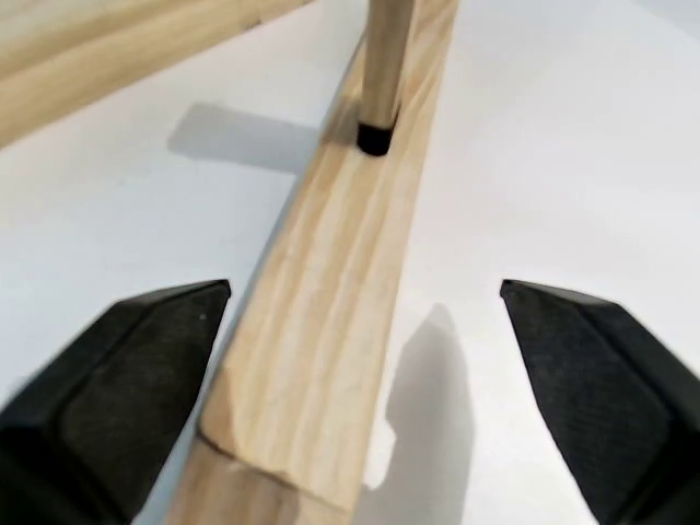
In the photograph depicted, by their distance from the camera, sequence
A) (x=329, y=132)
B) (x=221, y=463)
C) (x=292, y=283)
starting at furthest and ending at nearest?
(x=329, y=132), (x=292, y=283), (x=221, y=463)

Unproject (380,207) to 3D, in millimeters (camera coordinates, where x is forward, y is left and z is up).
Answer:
(115, -9, 25)

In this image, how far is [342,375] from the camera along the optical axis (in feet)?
0.283

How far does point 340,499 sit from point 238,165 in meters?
0.122

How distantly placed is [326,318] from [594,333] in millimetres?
61

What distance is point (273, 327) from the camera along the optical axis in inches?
3.55

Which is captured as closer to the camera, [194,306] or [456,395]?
[194,306]

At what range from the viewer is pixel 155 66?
155 millimetres

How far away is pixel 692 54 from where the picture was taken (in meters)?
0.261

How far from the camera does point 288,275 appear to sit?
0.324 feet

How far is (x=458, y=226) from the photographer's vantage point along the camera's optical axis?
0.447ft

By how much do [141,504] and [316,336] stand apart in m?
0.049

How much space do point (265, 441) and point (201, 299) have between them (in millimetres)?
36

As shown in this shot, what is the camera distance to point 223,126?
0.145m

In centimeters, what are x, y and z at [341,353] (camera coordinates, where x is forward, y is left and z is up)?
(8.9, 0.3, -2.0)

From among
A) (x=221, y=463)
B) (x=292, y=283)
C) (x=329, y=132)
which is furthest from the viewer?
(x=329, y=132)

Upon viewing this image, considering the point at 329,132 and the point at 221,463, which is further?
the point at 329,132

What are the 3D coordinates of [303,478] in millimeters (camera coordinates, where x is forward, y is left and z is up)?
(73, 11, -44)

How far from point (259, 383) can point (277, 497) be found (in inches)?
0.97

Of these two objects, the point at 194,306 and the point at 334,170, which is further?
the point at 334,170

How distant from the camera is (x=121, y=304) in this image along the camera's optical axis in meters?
0.068

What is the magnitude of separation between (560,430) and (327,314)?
0.061 metres

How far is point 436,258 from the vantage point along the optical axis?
0.422 ft
